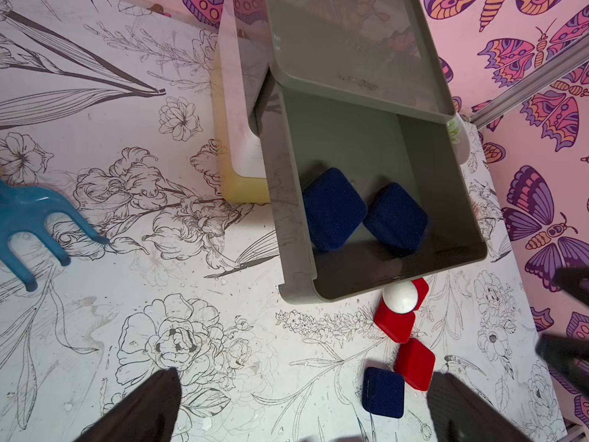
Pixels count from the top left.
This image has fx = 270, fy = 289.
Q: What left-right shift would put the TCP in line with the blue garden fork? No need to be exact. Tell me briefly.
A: 29 cm left, approximately.
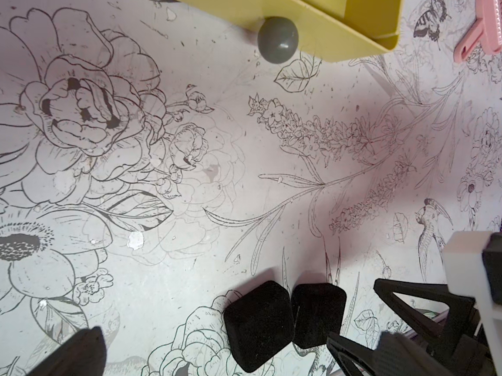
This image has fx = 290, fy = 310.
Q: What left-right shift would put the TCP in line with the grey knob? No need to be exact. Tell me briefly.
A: 2 cm right, approximately.
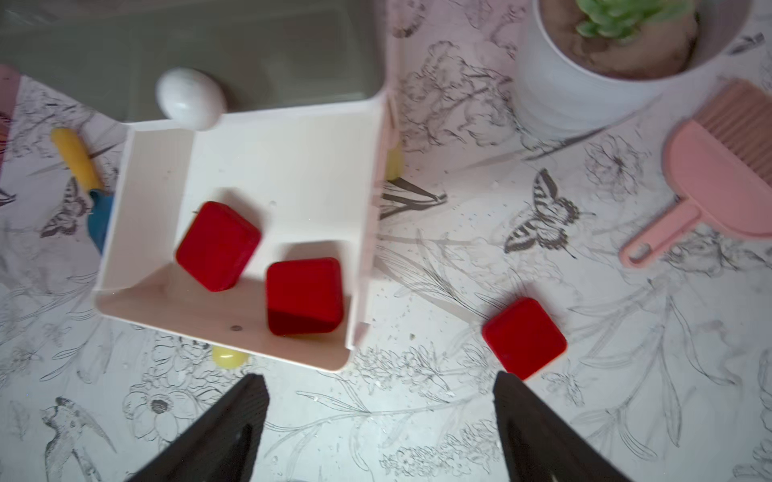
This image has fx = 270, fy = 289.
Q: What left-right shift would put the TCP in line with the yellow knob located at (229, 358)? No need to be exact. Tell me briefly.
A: 11 cm left, approximately.
